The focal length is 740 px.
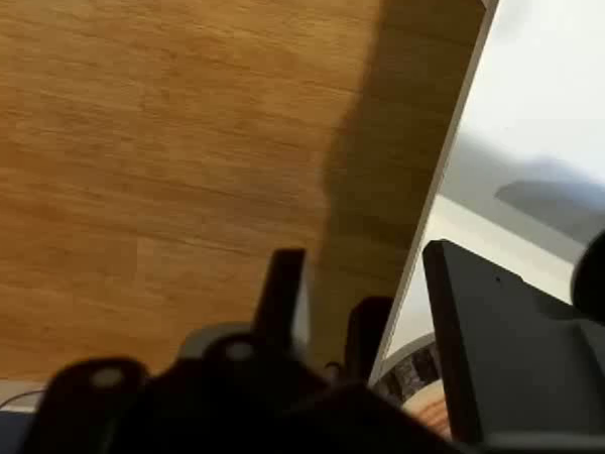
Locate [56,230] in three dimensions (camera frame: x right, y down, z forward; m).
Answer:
(-0.566, 0.006, 1.778)

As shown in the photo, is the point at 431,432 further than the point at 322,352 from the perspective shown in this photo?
No

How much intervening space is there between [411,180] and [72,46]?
773mm

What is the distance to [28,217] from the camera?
176.0 cm

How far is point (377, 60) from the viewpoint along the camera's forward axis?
1.527 m

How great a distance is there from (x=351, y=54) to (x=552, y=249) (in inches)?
36.58

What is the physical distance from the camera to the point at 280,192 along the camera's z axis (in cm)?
170.0

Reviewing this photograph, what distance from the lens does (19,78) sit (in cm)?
158.0

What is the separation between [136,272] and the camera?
1.832 m

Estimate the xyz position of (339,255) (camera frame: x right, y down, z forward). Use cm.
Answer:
(9.1, 6.9, 178.6)

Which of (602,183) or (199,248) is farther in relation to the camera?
(199,248)

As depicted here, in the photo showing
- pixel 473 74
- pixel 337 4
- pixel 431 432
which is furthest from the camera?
pixel 337 4

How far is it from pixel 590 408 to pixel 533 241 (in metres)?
0.275

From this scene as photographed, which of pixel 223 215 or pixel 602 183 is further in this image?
pixel 223 215

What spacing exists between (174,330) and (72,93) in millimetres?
653

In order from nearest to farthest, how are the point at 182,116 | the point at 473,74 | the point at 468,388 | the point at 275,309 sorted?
the point at 275,309 → the point at 468,388 → the point at 473,74 → the point at 182,116

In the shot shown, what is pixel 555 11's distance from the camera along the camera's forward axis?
1.887 feet

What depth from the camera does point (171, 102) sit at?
1596mm

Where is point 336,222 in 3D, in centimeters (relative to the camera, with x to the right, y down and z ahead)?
(8.1, -1.1, 173.7)

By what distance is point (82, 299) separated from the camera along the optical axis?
187.8 cm

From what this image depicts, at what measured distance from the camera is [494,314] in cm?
48.7

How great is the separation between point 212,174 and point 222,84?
0.709 feet

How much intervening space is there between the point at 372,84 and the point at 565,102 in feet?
3.172
